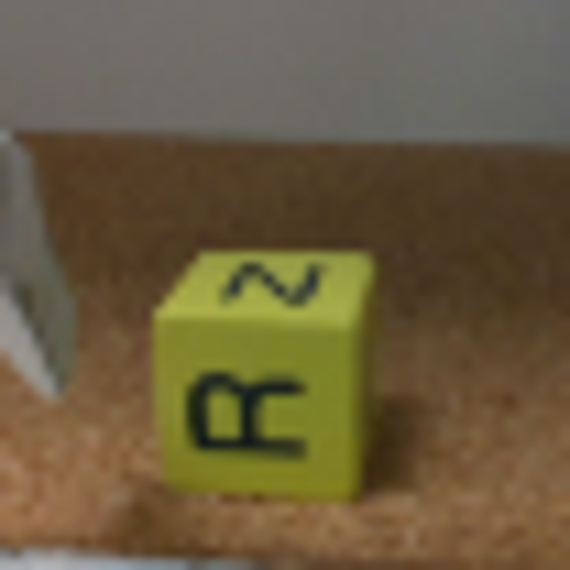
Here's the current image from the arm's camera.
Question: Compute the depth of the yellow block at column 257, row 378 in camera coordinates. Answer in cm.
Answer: 19.3cm.

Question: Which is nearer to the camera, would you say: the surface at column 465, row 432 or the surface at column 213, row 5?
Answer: The surface at column 465, row 432.

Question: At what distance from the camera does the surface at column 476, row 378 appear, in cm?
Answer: 25.0cm.

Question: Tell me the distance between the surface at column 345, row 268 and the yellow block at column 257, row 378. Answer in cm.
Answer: 3.0cm.

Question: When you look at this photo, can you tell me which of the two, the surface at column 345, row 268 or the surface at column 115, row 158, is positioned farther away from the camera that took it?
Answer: The surface at column 115, row 158.

